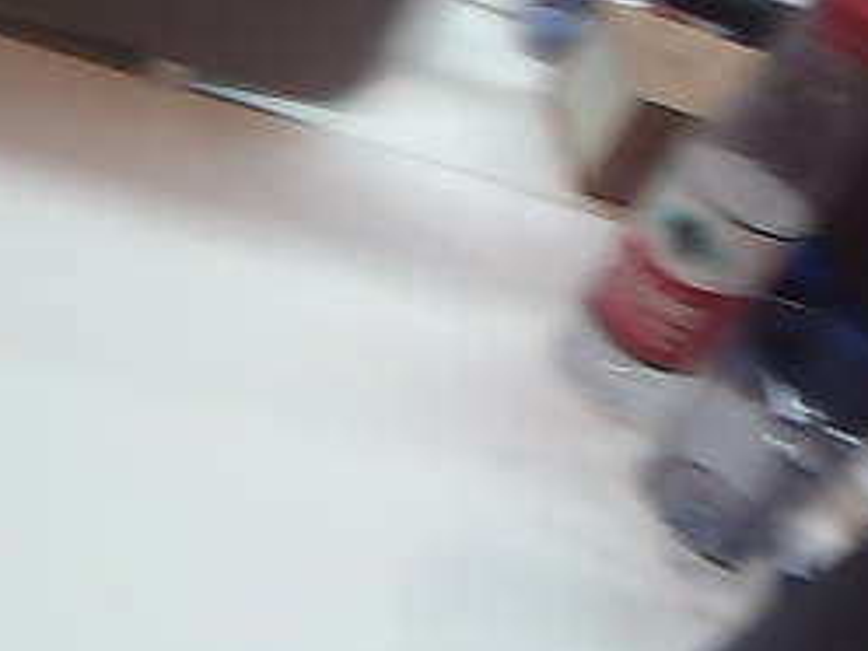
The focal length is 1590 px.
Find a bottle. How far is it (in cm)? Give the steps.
Pixel: (722, 215)
Edges: (680, 147), (803, 234)
Span in pixels = √((803 − 680)² + (234 − 147)²) = 151 px
Real span ≈ 7.0 cm
Distance from the camera = focal length × real span / span in pixels = 1590 × 7.0 / 151 = 73.7 cm
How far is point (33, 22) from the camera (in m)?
0.833
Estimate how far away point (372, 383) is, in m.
0.745
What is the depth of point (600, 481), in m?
0.760
